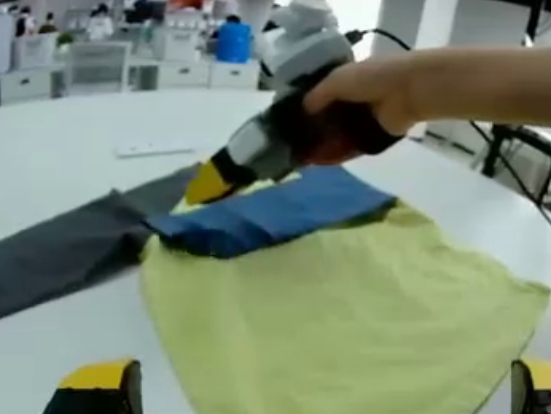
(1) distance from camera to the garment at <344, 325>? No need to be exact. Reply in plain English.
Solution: Depth: 239 millimeters.
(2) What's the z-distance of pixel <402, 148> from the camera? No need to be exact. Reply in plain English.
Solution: Around 762 millimeters.
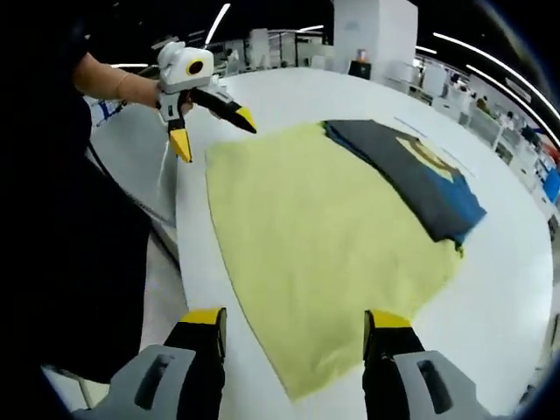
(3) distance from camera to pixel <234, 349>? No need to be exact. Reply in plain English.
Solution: Depth: 116 millimeters.
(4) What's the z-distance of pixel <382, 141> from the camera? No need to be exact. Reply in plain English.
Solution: Around 295 millimeters.
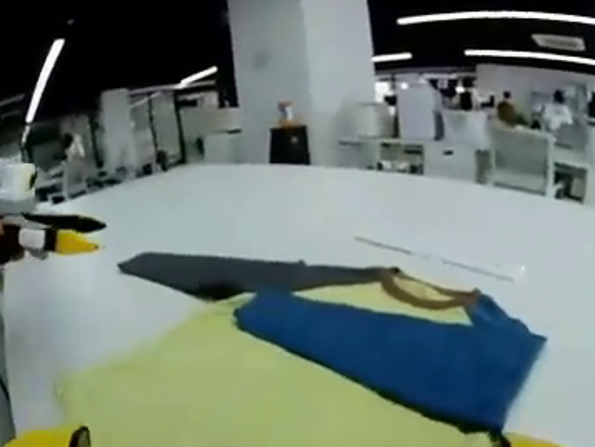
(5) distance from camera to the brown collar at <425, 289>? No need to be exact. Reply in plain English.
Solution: Depth: 413 millimeters.
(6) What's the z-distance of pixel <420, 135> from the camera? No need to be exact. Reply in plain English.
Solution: Around 2460 millimeters.
